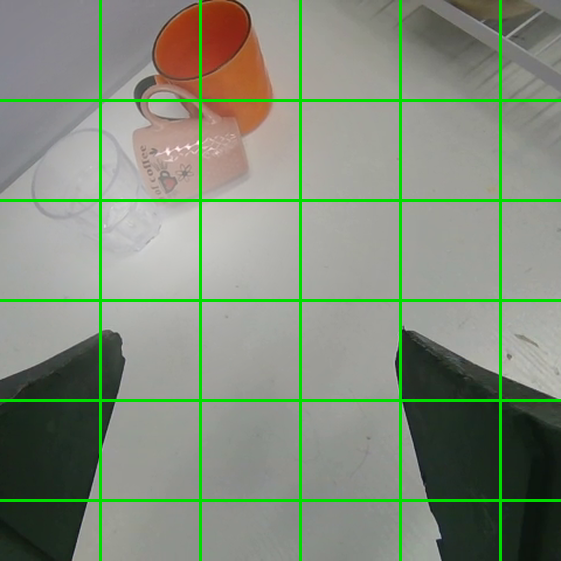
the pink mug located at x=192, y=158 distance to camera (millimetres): 380
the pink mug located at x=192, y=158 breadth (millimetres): 88
